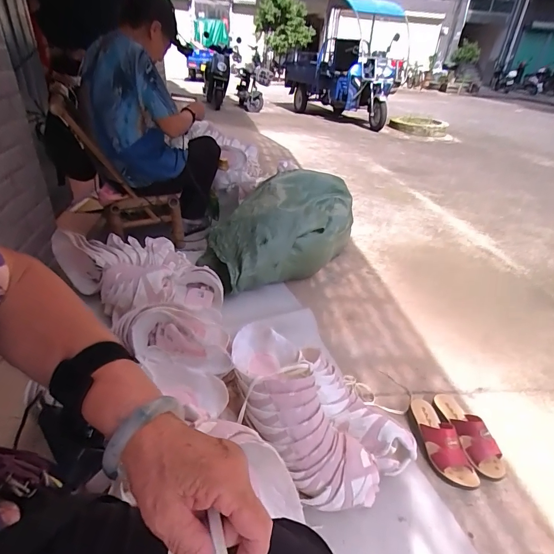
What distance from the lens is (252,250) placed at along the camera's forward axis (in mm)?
1267

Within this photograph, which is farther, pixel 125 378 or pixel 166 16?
pixel 166 16

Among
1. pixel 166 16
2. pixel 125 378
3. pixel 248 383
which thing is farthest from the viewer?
pixel 166 16

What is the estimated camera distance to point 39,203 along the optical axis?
3.758ft

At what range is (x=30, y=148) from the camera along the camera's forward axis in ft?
3.528

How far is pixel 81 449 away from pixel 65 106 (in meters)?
1.308

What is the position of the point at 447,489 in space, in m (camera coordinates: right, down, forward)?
(0.380, 0.474, 0.820)

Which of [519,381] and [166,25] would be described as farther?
[166,25]

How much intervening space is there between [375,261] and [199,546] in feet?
5.350

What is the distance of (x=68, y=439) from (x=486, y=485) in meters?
0.905

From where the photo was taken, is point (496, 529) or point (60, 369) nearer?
point (60, 369)

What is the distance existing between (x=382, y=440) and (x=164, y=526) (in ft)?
2.103

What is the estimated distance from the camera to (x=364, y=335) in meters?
1.263

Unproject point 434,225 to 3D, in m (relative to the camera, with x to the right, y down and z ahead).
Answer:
(0.952, -0.312, 2.228)

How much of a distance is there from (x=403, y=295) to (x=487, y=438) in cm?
79.6

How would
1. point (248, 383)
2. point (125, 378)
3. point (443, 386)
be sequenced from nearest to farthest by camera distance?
point (125, 378)
point (248, 383)
point (443, 386)

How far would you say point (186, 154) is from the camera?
1.434 m

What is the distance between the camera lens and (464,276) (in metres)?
1.821

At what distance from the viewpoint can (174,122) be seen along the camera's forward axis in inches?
51.67

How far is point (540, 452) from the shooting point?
3.068 feet

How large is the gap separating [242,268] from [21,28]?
1214 millimetres

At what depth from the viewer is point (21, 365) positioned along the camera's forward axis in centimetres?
30.1

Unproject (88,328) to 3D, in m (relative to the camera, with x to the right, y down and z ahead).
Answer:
(-0.155, 0.042, 0.298)
